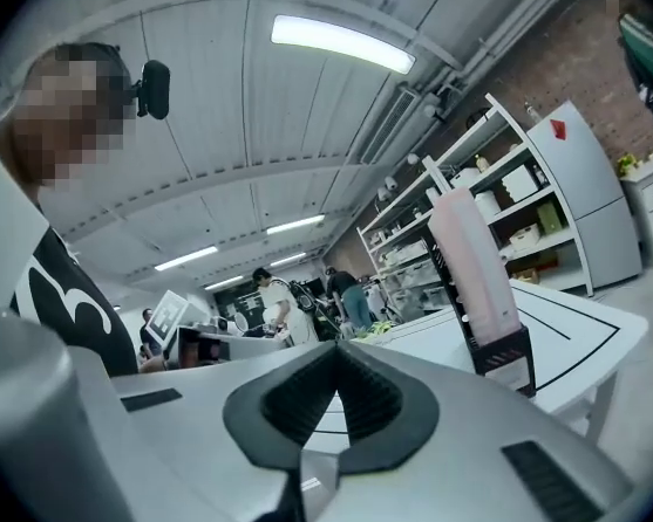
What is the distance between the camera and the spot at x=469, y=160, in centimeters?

179.5 cm

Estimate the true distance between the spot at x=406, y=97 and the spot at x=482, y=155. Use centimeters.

124.0 cm

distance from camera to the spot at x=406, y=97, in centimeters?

153.0 cm

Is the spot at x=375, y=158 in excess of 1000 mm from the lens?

yes

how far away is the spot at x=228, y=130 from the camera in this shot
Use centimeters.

150.7 cm

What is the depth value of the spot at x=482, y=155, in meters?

1.598 m

